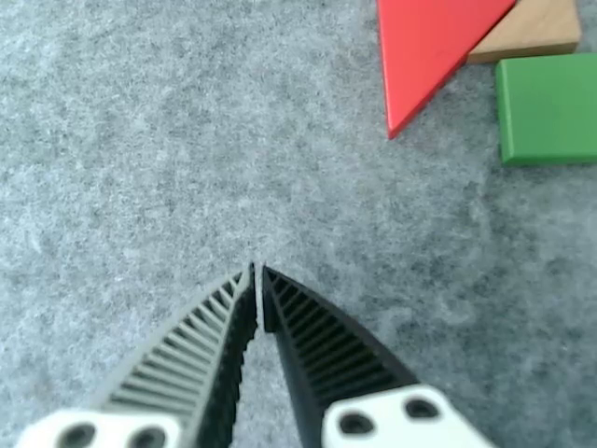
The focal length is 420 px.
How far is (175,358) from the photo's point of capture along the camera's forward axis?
0.308 ft

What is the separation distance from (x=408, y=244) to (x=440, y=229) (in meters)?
0.012

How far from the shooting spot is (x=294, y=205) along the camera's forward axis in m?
0.148

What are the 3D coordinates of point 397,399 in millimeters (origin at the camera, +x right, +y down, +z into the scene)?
(19, 32, 77)

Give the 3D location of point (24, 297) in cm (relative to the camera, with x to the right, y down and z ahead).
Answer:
(-9.9, 2.8, 15.8)

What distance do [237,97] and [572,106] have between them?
110 mm

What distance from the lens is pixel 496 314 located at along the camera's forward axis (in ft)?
0.442

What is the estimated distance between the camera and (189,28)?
166 mm

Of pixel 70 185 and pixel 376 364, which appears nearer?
pixel 376 364

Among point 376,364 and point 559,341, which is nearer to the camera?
point 376,364

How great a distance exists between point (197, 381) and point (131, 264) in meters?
0.078

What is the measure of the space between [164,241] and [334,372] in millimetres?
89

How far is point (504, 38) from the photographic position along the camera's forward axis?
13.7 centimetres

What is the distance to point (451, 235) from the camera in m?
0.141

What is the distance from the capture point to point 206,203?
15.3 centimetres

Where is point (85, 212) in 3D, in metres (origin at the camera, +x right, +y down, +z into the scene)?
(-0.077, -0.003, 0.159)

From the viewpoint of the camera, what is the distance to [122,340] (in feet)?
0.493

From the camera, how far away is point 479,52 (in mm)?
139

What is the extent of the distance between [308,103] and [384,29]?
0.036 m

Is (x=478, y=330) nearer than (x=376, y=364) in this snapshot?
No
